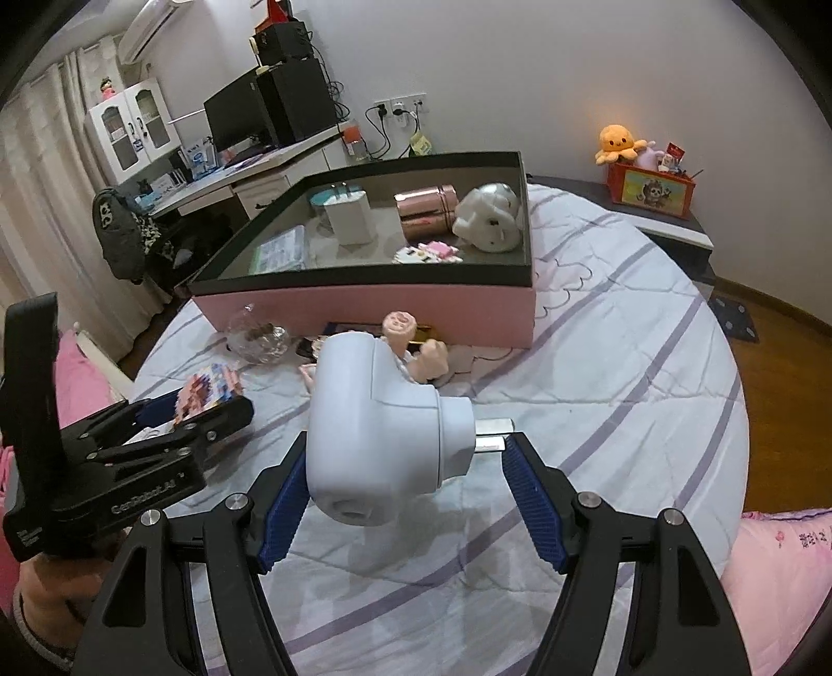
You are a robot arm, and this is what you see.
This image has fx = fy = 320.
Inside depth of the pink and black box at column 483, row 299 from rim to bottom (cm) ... 5.2
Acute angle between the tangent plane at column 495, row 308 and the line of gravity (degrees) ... 1
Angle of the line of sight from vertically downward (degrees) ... 45
